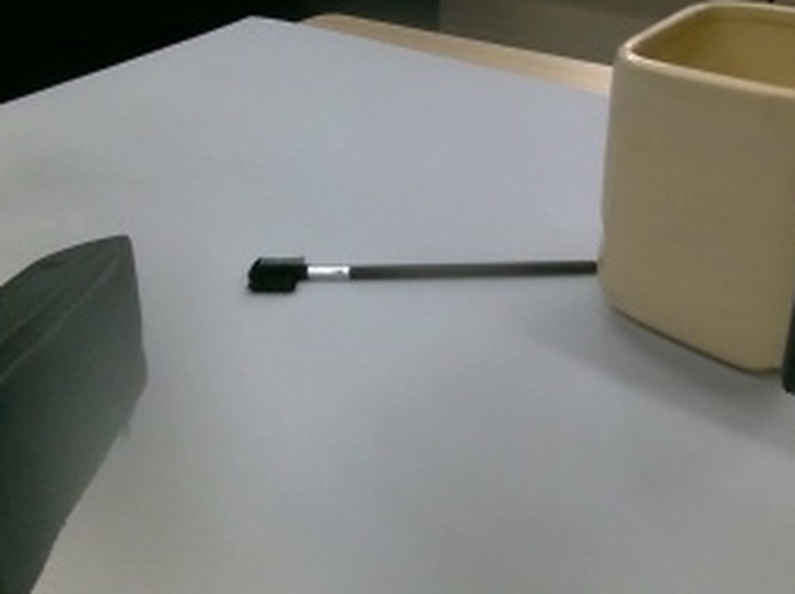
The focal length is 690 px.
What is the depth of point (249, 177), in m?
0.413
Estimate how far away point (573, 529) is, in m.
0.205
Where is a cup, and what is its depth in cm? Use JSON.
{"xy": [752, 161], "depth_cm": 20.5}
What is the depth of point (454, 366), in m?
0.267
